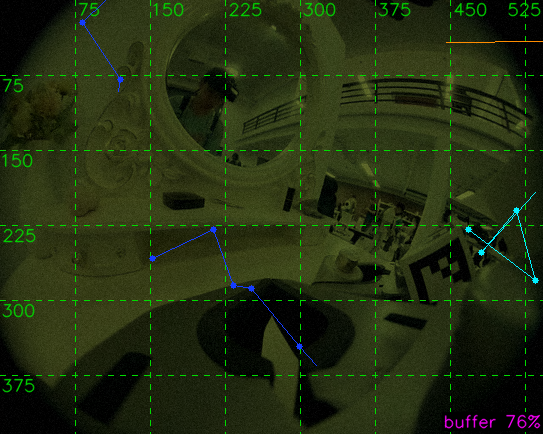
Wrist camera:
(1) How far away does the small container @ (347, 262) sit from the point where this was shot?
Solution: ~15.9 centimeters.
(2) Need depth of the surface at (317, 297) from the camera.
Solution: ~7.1 centimeters.
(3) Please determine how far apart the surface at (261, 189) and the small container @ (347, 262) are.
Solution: ~27.5 centimeters.
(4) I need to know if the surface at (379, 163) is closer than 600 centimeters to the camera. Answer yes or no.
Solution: Yes.
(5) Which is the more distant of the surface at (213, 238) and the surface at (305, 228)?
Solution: The surface at (305, 228).
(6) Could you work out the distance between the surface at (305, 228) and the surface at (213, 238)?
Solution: ~25.6 centimeters.
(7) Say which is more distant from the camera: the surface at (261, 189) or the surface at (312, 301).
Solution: The surface at (261, 189).
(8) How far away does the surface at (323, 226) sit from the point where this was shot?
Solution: ~40.6 centimeters.
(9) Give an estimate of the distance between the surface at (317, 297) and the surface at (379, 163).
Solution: ~502.8 centimeters.
